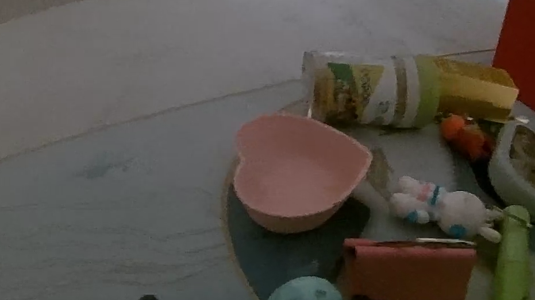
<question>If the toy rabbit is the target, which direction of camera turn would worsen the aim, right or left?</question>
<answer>Left</answer>
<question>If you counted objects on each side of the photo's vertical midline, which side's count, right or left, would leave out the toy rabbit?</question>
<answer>Left</answer>
